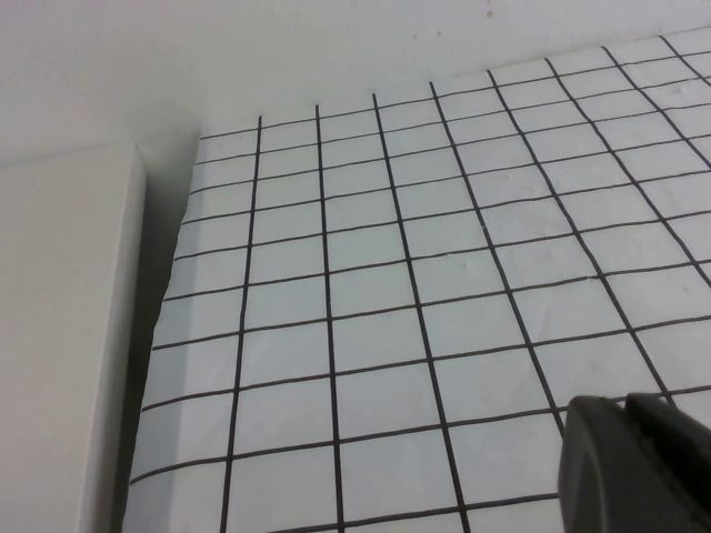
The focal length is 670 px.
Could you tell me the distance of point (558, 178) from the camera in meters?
0.433

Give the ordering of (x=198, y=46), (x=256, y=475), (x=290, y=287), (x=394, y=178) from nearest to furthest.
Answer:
(x=256, y=475) → (x=290, y=287) → (x=394, y=178) → (x=198, y=46)

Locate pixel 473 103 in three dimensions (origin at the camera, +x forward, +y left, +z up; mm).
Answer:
(526, -96, 134)

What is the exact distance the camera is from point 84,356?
0.373 metres

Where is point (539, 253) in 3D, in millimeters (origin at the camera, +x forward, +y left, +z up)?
(380, -106, 12)

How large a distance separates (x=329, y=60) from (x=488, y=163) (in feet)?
0.558

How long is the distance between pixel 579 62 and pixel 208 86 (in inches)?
11.86

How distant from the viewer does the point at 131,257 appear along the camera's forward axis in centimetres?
46.2

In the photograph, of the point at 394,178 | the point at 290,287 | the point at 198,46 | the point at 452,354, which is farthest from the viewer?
the point at 198,46

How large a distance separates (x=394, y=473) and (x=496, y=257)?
150mm

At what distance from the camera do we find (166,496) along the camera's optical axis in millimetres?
295

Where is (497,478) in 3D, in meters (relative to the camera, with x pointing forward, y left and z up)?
(0.278, -0.060, -0.084)

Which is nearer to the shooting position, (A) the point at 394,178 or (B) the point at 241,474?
(B) the point at 241,474

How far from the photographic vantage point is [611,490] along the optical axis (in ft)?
0.266

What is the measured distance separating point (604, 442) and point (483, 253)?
300mm

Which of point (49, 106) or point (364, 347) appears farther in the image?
point (49, 106)

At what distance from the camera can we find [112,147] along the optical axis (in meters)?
0.563

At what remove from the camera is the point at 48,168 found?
0.551m

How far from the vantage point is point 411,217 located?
0.426 m

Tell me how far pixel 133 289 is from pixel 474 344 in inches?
9.24

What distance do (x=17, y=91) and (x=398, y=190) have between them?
0.309 meters

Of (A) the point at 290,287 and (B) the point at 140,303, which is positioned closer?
(A) the point at 290,287

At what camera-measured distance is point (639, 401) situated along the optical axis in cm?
10.8
